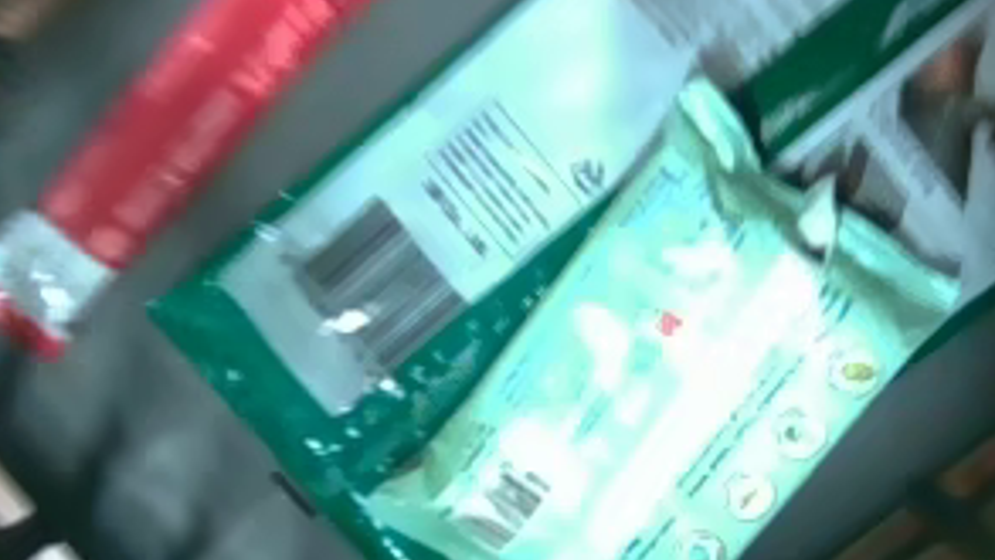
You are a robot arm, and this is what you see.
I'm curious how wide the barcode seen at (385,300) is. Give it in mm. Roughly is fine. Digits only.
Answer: 36
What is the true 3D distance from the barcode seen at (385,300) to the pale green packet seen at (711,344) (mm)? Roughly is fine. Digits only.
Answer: 82
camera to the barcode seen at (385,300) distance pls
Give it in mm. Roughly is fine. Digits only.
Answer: 281
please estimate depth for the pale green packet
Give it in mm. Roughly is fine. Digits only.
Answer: 255
